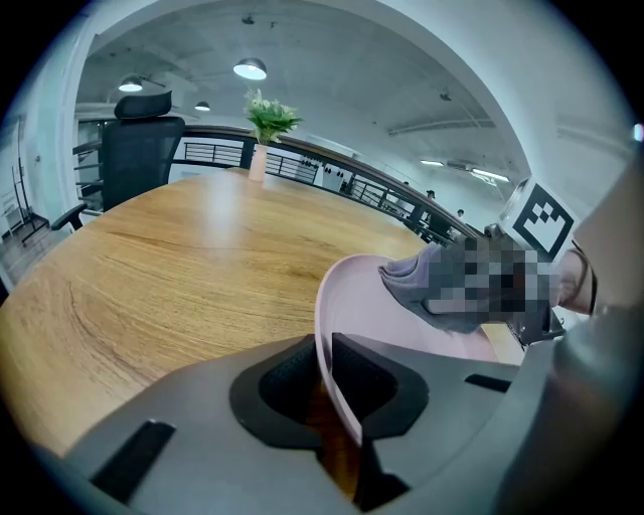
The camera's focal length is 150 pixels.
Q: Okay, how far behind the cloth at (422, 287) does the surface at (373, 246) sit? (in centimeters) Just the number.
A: 17.1
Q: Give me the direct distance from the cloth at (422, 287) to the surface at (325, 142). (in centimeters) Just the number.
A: 607.4
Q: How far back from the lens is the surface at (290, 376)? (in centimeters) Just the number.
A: 7.1
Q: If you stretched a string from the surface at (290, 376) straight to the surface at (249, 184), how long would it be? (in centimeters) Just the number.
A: 52.5
